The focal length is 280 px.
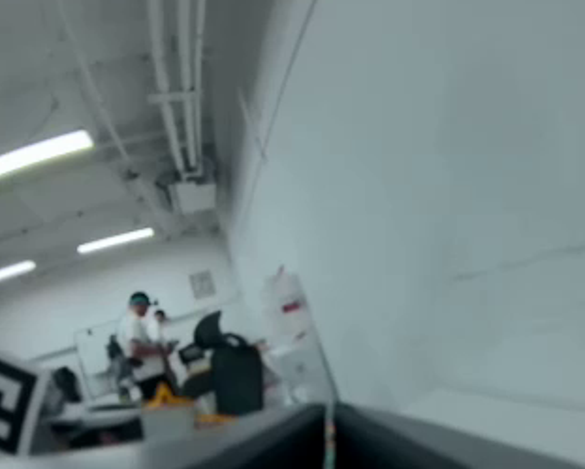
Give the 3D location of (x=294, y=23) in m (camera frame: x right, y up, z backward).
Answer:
(-0.011, 0.941, -1.139)

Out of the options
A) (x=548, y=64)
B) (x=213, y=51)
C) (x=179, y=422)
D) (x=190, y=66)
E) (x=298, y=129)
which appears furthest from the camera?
(x=213, y=51)

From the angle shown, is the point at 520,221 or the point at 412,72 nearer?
the point at 520,221

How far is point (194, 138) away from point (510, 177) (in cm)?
266.5

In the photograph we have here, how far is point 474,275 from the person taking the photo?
1.844 feet

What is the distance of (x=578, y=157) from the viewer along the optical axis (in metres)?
0.318

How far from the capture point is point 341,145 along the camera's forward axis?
1017 mm

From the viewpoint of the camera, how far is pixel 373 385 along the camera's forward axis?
114.4 cm

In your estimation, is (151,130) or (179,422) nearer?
(179,422)

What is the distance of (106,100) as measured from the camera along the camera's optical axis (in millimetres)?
2776

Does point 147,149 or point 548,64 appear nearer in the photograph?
point 548,64

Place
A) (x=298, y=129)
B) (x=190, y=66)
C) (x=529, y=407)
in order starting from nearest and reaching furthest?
(x=529, y=407), (x=298, y=129), (x=190, y=66)

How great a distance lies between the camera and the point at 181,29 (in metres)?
1.449

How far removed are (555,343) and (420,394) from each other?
22.21 inches

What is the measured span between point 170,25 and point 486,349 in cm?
302.9

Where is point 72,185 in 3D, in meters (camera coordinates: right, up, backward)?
(-3.219, 0.777, -3.694)

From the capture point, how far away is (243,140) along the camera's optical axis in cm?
245.4

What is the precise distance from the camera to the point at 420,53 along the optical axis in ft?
1.909

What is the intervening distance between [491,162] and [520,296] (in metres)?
0.276

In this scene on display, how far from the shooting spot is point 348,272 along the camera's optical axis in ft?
3.811

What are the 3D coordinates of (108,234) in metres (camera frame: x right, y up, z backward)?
(-3.524, 0.066, -5.040)

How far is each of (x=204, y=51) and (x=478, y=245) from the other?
3.006m

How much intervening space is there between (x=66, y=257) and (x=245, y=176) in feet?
16.689
